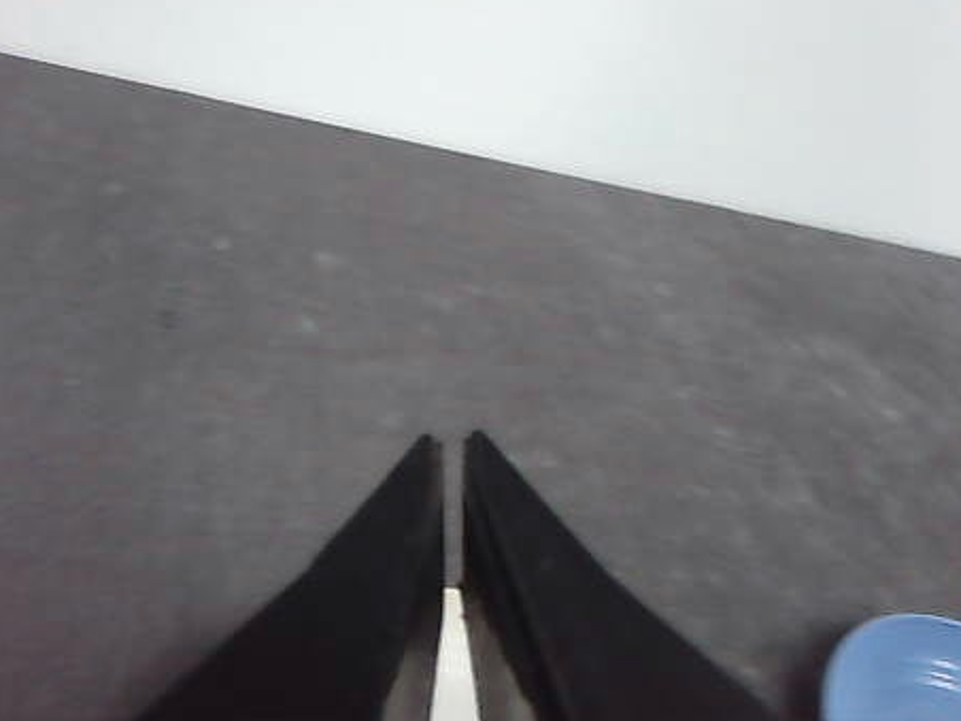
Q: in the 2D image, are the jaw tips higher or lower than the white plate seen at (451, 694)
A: higher
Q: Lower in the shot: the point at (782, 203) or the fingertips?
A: the fingertips
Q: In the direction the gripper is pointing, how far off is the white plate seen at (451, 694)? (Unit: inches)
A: approx. 7.3 in
